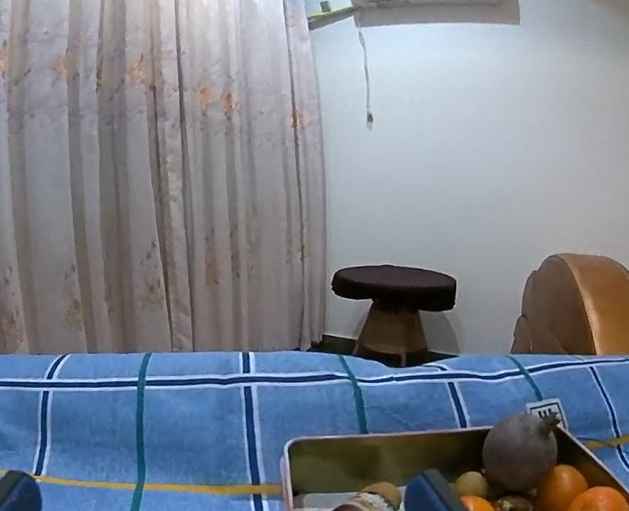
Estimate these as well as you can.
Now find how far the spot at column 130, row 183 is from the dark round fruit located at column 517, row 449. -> 124.9 cm.
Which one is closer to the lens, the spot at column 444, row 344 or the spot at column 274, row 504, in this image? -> The spot at column 274, row 504.
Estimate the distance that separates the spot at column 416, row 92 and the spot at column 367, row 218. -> 80.2 cm.
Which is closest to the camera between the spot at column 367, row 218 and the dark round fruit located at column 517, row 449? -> The dark round fruit located at column 517, row 449.
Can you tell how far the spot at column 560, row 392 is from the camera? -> 31.1 cm.
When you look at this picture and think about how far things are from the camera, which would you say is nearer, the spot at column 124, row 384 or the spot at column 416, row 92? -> The spot at column 124, row 384.
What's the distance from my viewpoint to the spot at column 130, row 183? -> 122.4 cm.
